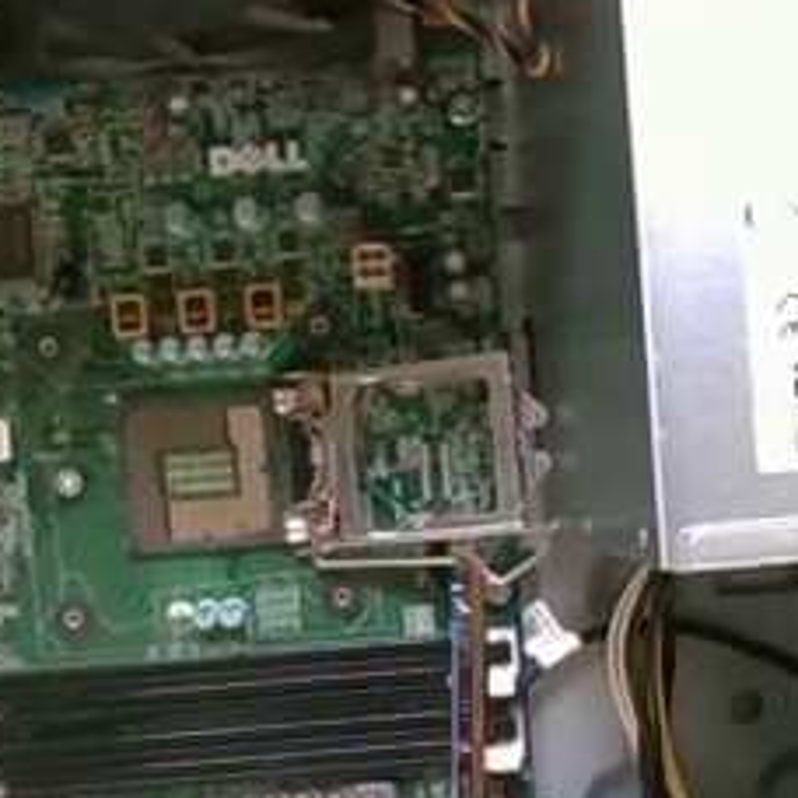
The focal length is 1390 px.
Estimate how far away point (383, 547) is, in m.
0.384
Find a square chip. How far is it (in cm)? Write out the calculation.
Position in the image: (194, 453)
Edge pixels: (195, 395), (202, 546)
Span in the image = sqrt((202 - 195)^2 + (546 - 395)^2) = 151 px
Actual span: about 4.1 cm
Depth = focal length * actual span / span in the image = 1390 * 4.1 / 151 = 37.7 cm
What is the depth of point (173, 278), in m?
0.380
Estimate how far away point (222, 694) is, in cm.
38.5
